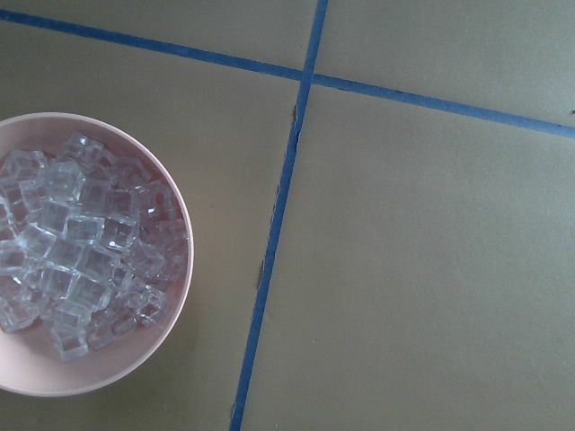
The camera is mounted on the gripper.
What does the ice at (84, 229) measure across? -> around 2.8 cm
